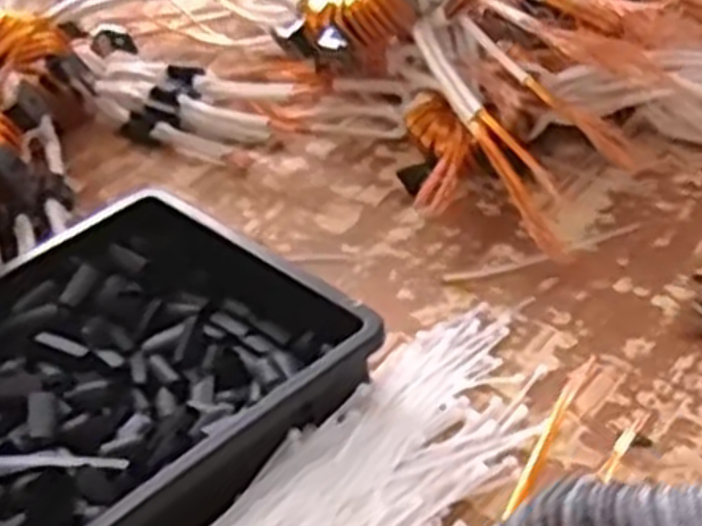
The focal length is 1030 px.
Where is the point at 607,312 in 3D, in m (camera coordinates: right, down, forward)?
(0.174, 0.034, 0.674)

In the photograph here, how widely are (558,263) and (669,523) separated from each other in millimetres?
443

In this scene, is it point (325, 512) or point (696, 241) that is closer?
point (325, 512)

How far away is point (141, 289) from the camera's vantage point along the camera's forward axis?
730 millimetres

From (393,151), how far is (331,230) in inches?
4.42

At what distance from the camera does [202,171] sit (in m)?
0.88

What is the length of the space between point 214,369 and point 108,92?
1.195 ft

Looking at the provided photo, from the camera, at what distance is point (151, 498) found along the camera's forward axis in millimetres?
559

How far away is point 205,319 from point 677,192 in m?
0.36

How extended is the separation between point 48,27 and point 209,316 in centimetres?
32.9

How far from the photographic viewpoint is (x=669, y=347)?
64.0 centimetres

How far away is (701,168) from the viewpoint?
78.9 centimetres

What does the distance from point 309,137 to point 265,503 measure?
0.42m

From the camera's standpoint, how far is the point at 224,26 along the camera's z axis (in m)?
1.06

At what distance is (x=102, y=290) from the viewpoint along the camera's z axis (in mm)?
721

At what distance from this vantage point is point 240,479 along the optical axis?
23.06 inches

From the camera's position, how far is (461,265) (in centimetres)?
74.6

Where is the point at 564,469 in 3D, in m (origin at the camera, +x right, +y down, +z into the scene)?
(0.125, 0.120, 0.578)

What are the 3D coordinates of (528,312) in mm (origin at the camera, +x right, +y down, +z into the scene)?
(123, 34, 691)
